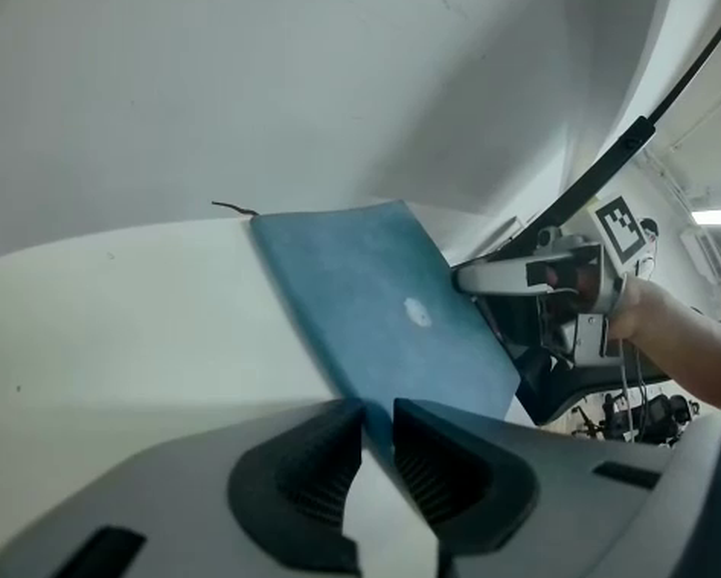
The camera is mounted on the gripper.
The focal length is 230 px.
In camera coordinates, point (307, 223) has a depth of 15.3 cm.
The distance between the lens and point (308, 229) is 15.1 cm.
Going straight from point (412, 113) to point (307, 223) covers 38.8 cm.
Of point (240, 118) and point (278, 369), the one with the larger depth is point (240, 118).
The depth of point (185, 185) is 26.7 cm.
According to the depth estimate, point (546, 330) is 19.5 cm from the camera.
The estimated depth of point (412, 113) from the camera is 37.2 cm.
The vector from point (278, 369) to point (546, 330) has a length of 24.9 cm.
